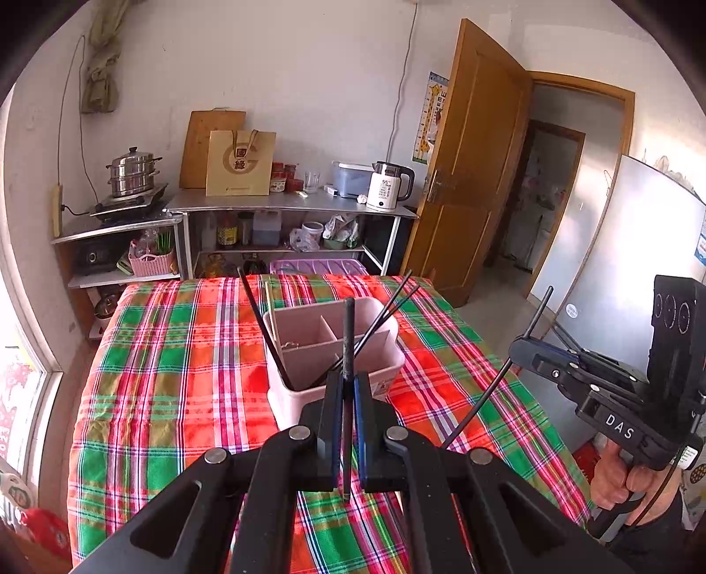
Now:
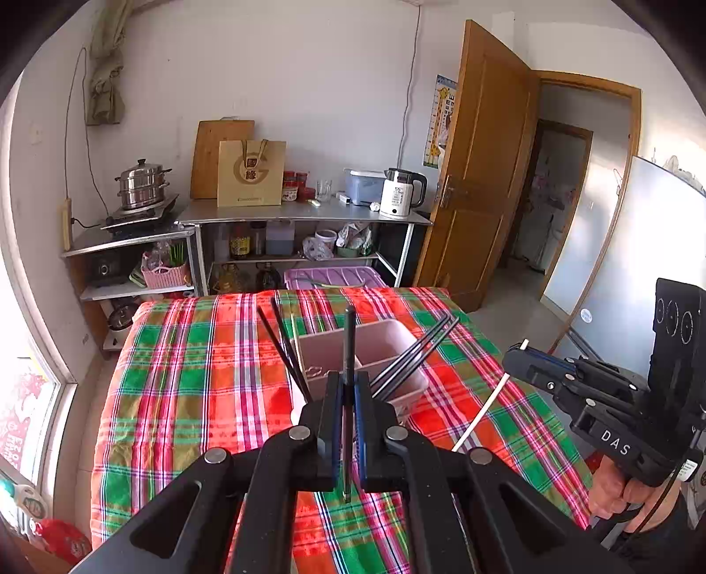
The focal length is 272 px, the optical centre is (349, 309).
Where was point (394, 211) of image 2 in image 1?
[380, 203]
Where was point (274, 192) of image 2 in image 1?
[262, 182]
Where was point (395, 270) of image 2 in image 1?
[381, 263]
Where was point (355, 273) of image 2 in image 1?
[341, 265]
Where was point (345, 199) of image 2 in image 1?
[333, 191]
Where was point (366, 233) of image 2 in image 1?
[353, 226]
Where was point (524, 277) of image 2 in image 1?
[511, 275]
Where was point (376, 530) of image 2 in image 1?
[352, 514]
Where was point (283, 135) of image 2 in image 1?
[273, 126]
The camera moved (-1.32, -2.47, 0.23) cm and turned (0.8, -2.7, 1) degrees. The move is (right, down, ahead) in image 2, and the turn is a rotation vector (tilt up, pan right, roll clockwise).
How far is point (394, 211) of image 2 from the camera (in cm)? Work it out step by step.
Same point in image 1: (380, 203)
Lens distortion: small
With the camera's turn undone = (380, 203) rotated by (-0.8, 2.7, -1) degrees = (391, 206)
Shift in y = 206 - 211 = -5 px, too small to triangulate
Depth by eye ~ 122.3 cm
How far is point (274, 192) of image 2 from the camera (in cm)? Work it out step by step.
Same point in image 1: (262, 182)
Lens distortion: too large to triangulate
Depth by eye ~ 116.5 cm
